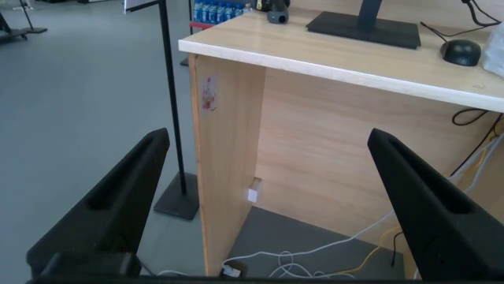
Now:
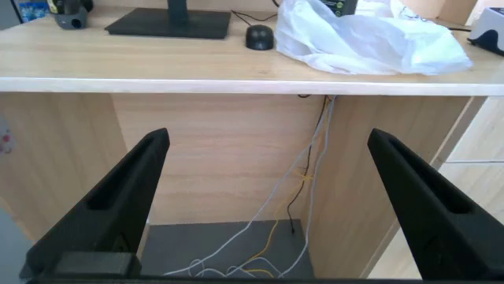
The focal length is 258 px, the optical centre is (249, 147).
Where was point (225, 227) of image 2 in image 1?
[322, 233]
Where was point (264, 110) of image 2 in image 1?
[407, 129]
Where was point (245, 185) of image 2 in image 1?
[355, 198]
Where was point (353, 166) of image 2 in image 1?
out of view
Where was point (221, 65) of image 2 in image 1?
[433, 77]
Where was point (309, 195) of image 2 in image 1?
hidden
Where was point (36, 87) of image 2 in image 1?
[265, 68]
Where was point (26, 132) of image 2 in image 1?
[220, 101]
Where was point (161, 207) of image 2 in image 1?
[266, 193]
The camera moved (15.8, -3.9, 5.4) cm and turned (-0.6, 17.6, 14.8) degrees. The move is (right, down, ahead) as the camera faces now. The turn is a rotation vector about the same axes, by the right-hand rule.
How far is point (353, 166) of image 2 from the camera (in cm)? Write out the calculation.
In image 1: out of view, so can't triangulate
Estimated depth ≈ 76.5 cm
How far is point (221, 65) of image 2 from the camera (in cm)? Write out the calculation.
In image 1: (433, 77)
Lens distortion: small
Corrected for the turn = (433, 77) rotated by (0.6, -17.6, -14.8) degrees = (314, 54)
Shift in x = 314 - 221 = 93 px
Pixels from centre = 314 - 249 = 65 px
Depth = (focal length × move right - pixels from centre × move ahead) / shift = (258 × 15.8 - 65 × 5.4) / 93 = (4076.4 - 351) / 93 = 3725.4 / 93 = 40.1 cm
